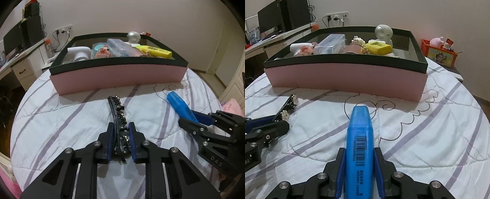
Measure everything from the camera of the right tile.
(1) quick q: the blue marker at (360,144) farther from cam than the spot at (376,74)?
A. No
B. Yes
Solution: A. No
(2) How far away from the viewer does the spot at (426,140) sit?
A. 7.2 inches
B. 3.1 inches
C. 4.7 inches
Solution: C. 4.7 inches
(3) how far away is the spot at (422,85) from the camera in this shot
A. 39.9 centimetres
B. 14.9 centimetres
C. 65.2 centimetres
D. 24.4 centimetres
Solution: B. 14.9 centimetres
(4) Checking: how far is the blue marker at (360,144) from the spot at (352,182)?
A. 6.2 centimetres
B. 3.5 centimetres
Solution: B. 3.5 centimetres
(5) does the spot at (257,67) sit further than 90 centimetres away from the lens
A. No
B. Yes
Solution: B. Yes
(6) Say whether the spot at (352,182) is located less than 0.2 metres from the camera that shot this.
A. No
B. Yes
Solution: B. Yes
